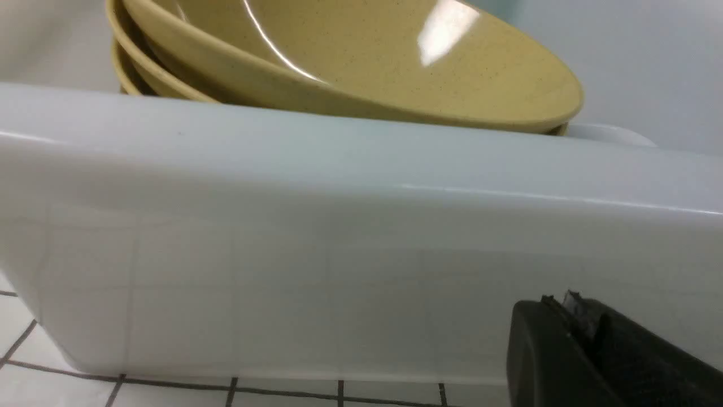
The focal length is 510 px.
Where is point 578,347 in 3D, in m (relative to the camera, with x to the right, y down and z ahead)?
(0.040, 0.025, 0.095)

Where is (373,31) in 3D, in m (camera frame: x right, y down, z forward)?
(0.007, -0.119, 0.343)

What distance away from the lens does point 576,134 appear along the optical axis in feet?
1.140

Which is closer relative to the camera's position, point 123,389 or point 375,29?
point 123,389

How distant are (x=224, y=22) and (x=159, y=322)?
0.198 m

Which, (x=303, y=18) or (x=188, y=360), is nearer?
(x=188, y=360)

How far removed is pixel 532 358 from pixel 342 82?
0.270 metres

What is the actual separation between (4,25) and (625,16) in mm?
468

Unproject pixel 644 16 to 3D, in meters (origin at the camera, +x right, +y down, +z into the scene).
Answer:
(0.215, -0.148, 0.392)

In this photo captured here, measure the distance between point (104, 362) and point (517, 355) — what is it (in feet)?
0.564

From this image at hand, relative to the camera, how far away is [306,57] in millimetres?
336

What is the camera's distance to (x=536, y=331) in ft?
0.334

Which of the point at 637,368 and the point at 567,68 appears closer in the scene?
the point at 637,368

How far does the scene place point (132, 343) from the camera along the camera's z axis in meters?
0.196

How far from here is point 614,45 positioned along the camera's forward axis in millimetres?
427

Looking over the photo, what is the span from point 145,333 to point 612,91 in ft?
1.301

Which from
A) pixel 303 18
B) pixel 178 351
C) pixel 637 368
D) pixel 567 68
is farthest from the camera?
pixel 303 18

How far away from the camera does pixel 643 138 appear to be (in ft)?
1.192

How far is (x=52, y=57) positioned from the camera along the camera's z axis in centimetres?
38.7

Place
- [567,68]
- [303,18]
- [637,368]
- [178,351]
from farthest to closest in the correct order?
[303,18] > [567,68] > [178,351] > [637,368]

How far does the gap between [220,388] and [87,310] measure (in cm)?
7.3

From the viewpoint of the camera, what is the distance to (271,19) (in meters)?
0.330

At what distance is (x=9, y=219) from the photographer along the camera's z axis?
0.140m
